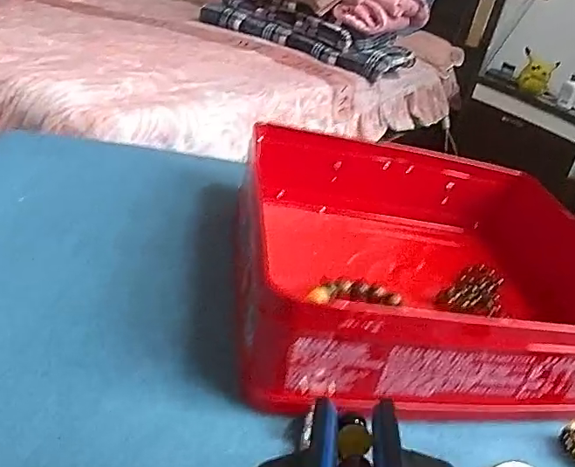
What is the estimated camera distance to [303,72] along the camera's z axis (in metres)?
1.206

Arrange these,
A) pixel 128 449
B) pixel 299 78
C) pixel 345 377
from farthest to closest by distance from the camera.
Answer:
pixel 299 78
pixel 345 377
pixel 128 449

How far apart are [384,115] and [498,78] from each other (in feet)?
2.597

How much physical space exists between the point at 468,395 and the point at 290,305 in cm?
10.9

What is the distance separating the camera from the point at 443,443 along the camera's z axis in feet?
0.792

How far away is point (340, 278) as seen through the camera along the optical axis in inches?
13.11

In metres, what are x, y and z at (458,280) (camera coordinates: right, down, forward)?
(0.125, 0.034, 0.377)

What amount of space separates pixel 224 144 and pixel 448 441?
0.706 m

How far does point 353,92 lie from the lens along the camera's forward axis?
4.282 feet

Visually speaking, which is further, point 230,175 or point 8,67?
point 8,67

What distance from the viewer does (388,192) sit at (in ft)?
1.433

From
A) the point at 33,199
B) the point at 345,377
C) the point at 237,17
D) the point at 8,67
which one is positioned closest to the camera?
the point at 345,377

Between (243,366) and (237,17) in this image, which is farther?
(237,17)

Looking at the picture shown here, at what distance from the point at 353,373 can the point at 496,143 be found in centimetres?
195.1

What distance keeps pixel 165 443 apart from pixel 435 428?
13.4cm

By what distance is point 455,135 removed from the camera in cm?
203.9

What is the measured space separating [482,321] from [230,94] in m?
0.755

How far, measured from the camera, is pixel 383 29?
1342mm

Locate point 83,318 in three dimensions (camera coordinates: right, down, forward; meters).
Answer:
(-0.110, 0.043, 0.269)

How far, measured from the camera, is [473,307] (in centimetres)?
34.2

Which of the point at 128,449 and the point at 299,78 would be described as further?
the point at 299,78

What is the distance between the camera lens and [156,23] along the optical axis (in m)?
1.369

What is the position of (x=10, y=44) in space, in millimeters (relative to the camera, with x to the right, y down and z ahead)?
(-557, -381, 920)
